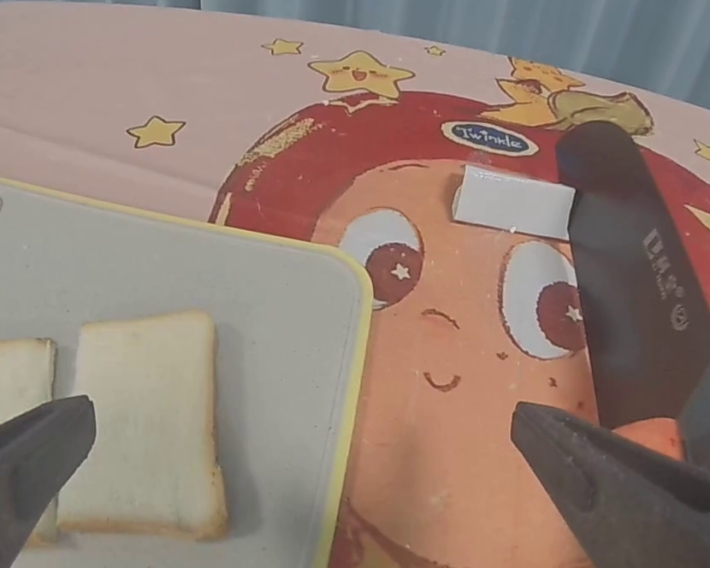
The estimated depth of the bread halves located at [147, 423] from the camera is 14.3 centimeters.
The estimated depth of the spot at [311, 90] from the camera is 30.0 centimeters.
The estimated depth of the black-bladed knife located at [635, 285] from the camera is 15.8 centimeters.
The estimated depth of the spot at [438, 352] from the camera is 18.0 centimeters.
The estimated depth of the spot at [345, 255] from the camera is 20.1 centimeters.
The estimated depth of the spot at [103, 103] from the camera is 26.4 centimeters.
